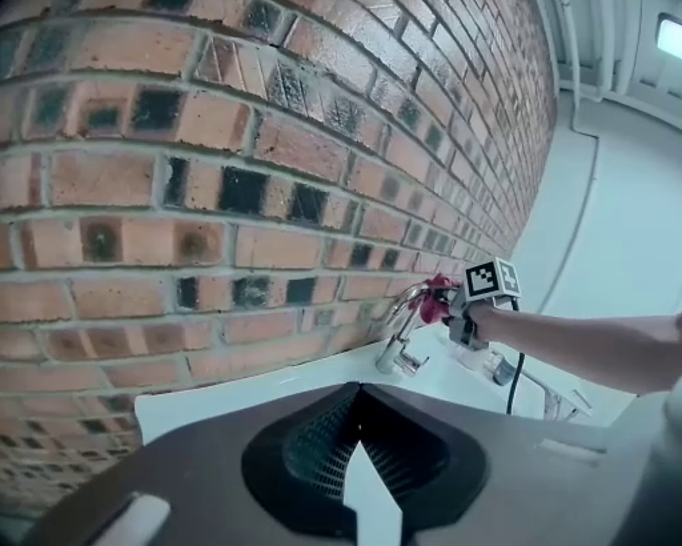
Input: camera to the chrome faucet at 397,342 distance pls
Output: 43.1 cm
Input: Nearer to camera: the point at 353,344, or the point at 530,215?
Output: The point at 353,344
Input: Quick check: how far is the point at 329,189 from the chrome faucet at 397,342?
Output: 35.4 cm
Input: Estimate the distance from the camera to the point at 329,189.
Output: 25.1 cm
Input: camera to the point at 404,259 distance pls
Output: 41.2 cm
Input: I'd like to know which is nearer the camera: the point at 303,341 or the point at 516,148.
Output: The point at 303,341
